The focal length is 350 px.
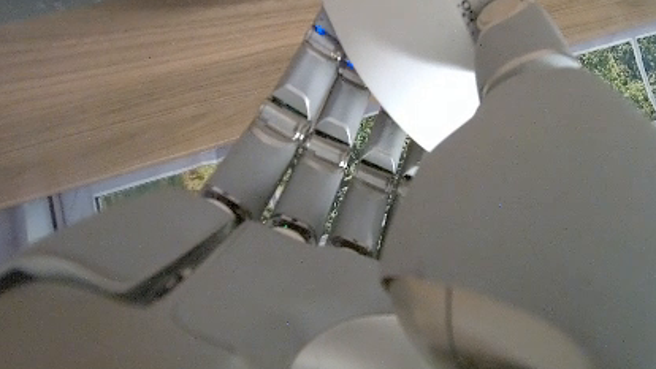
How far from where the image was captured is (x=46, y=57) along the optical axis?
0.23 metres

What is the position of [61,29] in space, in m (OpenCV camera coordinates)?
(-0.143, -0.079, 0.209)

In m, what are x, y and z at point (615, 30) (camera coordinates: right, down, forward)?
(0.443, -0.218, 0.481)

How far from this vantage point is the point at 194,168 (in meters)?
0.45

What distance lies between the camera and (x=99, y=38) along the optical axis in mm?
222

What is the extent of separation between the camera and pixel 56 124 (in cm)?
28.7

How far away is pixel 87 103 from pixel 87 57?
51 millimetres

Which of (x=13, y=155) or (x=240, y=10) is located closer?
(x=240, y=10)

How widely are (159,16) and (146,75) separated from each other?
5.6 centimetres

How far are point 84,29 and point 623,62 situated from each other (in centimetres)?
66.6

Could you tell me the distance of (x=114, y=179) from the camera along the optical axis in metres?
0.45

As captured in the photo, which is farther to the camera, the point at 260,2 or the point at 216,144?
the point at 216,144

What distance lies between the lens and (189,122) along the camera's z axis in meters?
0.34

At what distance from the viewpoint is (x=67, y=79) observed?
24.6 centimetres

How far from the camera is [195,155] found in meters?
0.43

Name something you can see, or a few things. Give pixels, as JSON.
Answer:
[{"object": "white timer", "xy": [390, 8]}]

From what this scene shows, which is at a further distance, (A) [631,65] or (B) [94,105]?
(A) [631,65]

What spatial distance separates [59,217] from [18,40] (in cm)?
33.5
